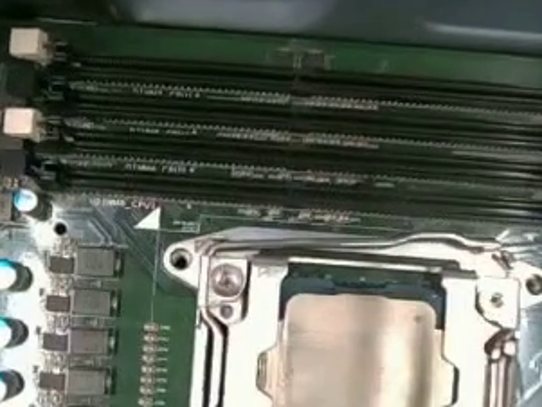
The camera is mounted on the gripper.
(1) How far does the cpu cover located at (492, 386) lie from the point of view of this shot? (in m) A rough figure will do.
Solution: 0.18 metres or so.
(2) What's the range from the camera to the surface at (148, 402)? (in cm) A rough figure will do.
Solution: Depth: 18 centimetres.
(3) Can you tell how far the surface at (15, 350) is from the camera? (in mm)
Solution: 179 millimetres from the camera.
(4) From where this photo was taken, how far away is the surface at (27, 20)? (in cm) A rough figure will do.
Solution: It's 19 centimetres away.
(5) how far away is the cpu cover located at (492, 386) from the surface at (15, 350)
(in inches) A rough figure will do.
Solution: 5 inches or so.
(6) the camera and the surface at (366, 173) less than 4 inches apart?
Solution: no
